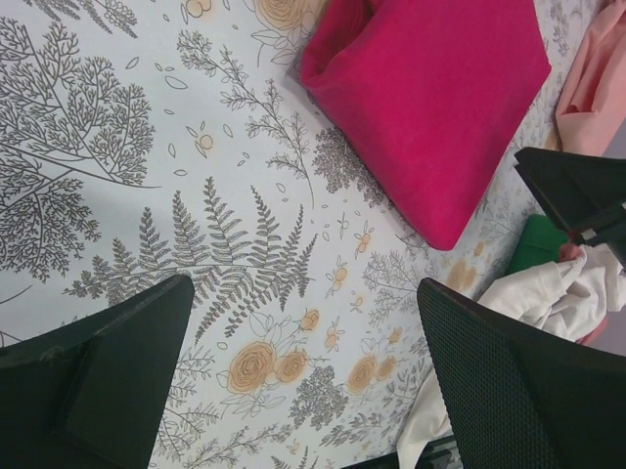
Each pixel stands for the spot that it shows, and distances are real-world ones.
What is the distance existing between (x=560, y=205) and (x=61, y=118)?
1.142ft

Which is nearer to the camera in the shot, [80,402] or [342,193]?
[80,402]

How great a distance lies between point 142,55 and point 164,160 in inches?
1.89

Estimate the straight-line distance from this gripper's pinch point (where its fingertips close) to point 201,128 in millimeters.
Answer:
104

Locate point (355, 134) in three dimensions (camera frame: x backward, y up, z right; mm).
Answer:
(-246, 67, 32)

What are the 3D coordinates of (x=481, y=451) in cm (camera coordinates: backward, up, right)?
(-9.4, -5.3, 4.4)

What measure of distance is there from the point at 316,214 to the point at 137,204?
0.404 feet

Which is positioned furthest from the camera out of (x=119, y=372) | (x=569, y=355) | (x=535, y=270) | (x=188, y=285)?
(x=535, y=270)

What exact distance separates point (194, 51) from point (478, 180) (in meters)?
0.274

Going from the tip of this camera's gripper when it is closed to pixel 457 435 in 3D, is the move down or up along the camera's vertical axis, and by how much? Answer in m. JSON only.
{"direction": "down", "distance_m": 0.039}

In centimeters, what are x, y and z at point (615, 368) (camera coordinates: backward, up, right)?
(-6.2, -2.1, 5.1)

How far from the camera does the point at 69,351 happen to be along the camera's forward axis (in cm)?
7.6

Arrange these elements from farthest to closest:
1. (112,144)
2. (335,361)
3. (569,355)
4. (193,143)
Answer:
1. (335,361)
2. (193,143)
3. (112,144)
4. (569,355)

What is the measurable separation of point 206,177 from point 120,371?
0.433 feet

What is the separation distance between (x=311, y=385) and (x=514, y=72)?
1.077ft

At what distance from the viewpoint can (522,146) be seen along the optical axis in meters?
0.481

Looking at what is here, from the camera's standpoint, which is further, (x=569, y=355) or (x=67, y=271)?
(x=67, y=271)

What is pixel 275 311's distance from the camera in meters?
0.272

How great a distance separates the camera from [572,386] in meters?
0.062

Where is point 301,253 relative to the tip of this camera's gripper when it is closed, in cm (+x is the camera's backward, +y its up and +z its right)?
(-12.3, 0.7, -0.1)

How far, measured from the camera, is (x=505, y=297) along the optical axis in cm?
49.3

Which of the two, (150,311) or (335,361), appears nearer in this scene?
(150,311)

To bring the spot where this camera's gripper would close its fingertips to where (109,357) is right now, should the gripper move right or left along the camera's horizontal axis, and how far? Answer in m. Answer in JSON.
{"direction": "left", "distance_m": 0.045}

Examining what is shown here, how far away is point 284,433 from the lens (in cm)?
31.9

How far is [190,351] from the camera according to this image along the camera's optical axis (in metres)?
0.233

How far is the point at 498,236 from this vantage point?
0.511 m

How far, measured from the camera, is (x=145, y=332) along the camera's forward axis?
0.108m
